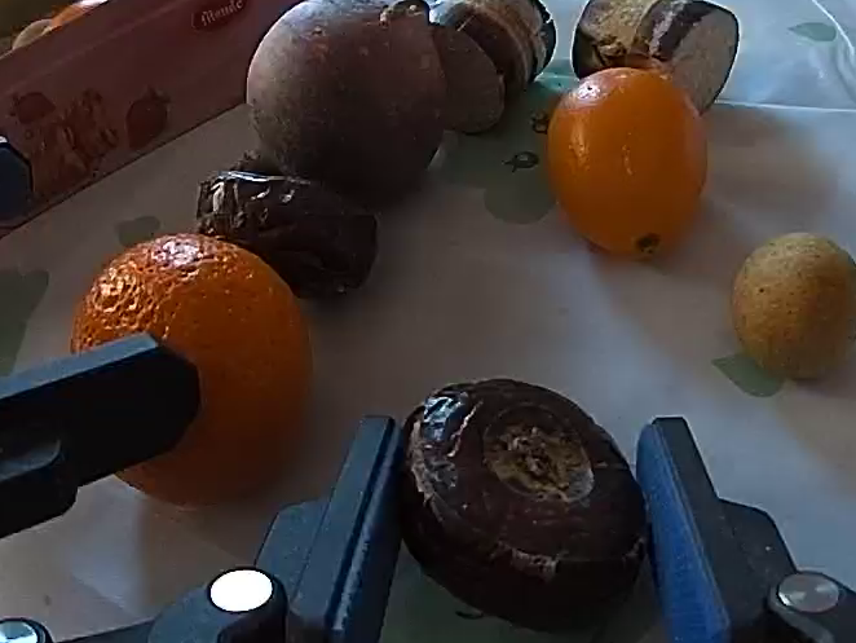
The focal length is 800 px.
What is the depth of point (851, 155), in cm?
17.9
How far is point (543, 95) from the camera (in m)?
0.212
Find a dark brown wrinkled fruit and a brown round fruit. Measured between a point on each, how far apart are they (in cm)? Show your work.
Dark brown wrinkled fruit: at (517, 496), depth ~ 10.4 cm
Brown round fruit: at (345, 82), depth ~ 15.8 cm
Difference in the image plane ~ 7.5 cm
Depth difference = 15.8 - 10.4 = 5.4 cm
Straight-line distance = sqrt(difference in the image plane**2 + depth difference**2) = sqrt(7.5**2 + 5.4**2) = 9.2 cm
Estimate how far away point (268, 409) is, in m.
0.120
